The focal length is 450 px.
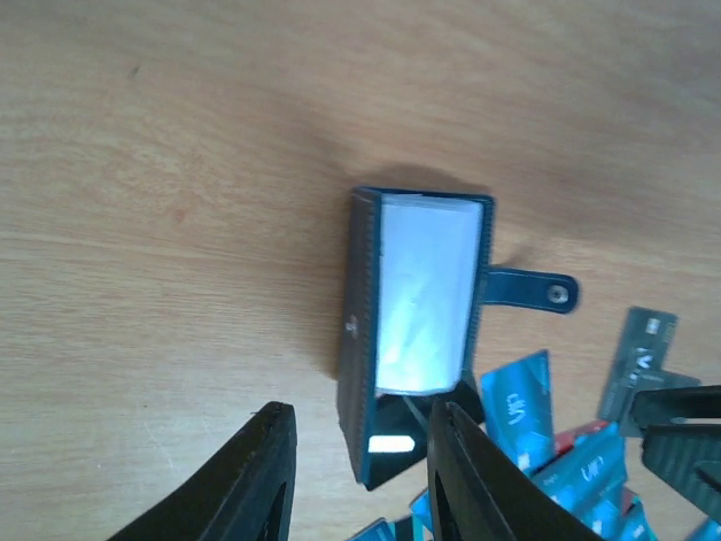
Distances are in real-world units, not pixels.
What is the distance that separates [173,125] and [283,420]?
5.65 inches

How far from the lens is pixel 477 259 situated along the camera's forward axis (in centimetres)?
22.7

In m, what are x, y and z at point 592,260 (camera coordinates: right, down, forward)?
(0.150, -0.007, 0.289)

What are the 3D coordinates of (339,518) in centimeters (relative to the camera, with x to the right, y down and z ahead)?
(-1.2, 14.1, 25.4)

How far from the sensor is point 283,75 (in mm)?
194

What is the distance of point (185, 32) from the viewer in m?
0.18

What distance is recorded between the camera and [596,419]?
323mm

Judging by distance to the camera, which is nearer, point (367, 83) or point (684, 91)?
point (367, 83)

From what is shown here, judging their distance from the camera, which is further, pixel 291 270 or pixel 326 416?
pixel 326 416

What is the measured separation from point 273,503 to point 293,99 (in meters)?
0.17

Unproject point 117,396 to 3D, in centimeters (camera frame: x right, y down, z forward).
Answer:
(-10.6, 5.5, 19.6)

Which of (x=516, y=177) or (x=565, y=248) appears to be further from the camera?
(x=565, y=248)

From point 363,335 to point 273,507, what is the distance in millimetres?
110

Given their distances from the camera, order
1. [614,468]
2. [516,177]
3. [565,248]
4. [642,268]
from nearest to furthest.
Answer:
1. [516,177]
2. [565,248]
3. [642,268]
4. [614,468]

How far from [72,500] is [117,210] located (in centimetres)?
13.0

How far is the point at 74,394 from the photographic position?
0.619 ft

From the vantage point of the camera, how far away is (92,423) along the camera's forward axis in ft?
0.64

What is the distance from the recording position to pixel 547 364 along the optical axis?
0.959ft

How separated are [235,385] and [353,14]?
18.0 centimetres

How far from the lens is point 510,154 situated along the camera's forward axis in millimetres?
248

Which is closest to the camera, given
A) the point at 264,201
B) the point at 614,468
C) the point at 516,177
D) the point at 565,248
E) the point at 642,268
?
the point at 264,201

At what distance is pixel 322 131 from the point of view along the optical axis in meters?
0.21

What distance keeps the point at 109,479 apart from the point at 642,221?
342 millimetres
